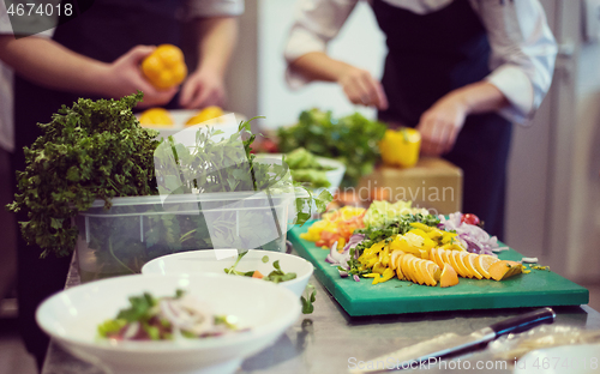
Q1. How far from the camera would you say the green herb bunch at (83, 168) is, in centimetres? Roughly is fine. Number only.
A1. 89

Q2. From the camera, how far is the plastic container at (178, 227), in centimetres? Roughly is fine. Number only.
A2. 96

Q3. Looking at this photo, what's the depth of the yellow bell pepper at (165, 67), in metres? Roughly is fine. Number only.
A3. 1.52

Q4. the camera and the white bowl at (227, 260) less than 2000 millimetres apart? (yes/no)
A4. Yes

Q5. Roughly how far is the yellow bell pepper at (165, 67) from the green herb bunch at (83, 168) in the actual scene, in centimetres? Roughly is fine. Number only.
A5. 66

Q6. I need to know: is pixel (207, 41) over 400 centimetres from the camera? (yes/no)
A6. No

